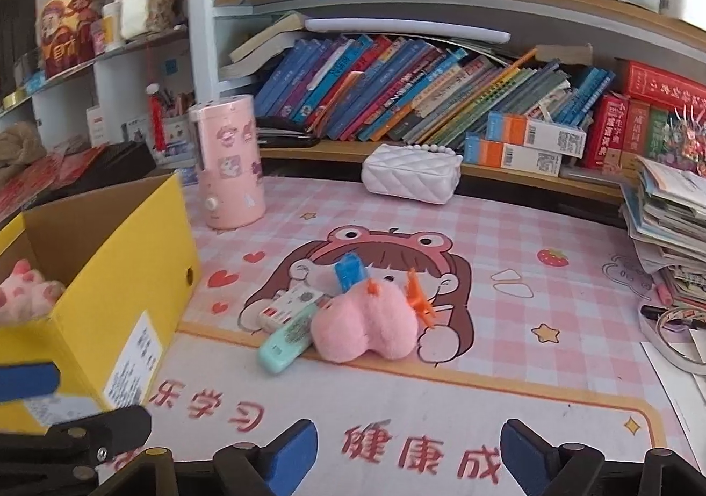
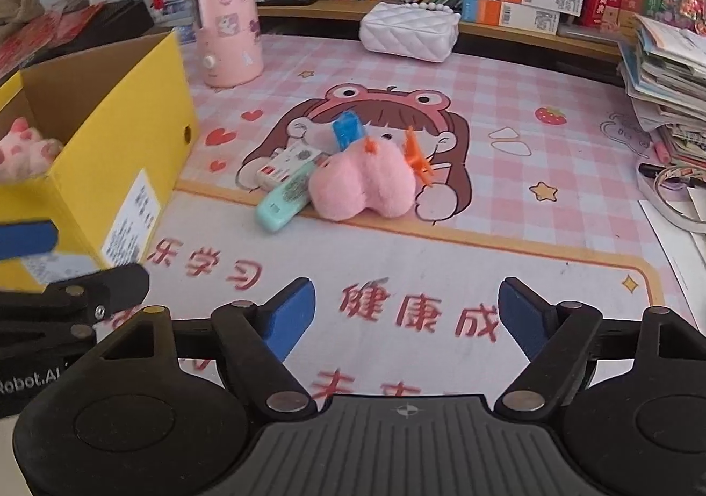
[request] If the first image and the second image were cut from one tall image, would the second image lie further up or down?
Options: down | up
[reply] down
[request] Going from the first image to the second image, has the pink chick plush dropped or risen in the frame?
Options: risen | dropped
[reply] risen
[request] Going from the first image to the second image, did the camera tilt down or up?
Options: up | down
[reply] down
